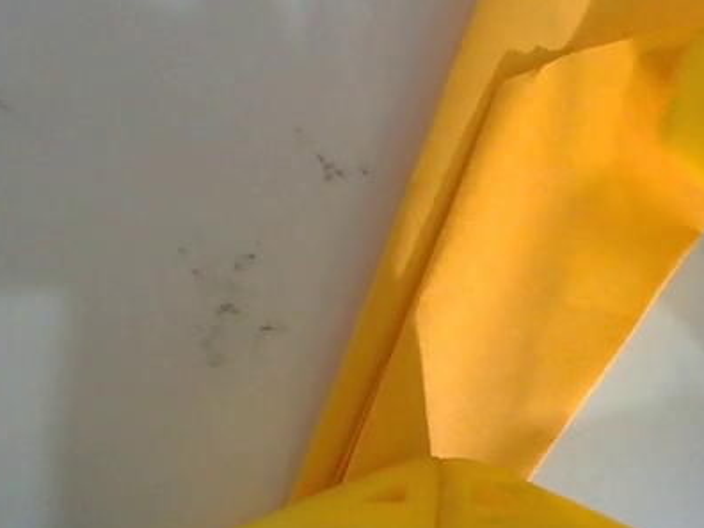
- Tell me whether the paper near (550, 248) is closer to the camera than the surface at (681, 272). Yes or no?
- yes
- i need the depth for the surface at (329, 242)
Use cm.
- approx. 8.1 cm
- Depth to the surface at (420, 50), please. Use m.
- approx. 0.084 m
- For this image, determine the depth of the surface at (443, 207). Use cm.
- approx. 8.7 cm
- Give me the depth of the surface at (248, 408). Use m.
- approx. 0.079 m
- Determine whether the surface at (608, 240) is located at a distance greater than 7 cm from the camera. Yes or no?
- yes
